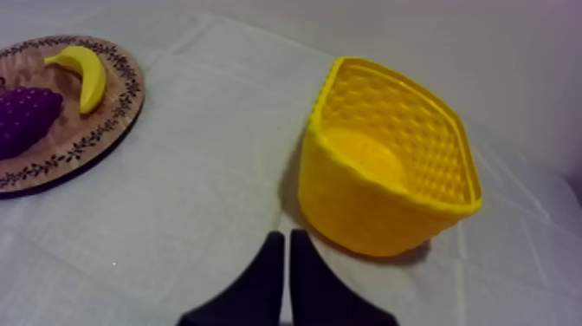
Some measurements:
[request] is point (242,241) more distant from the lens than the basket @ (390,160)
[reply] No
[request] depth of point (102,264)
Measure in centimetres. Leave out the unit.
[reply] 23.4
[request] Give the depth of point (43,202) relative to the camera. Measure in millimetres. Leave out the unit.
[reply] 245
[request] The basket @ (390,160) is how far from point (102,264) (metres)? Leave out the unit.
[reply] 0.365
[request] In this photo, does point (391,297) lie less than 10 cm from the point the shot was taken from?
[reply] No
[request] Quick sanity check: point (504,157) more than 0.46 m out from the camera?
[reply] Yes
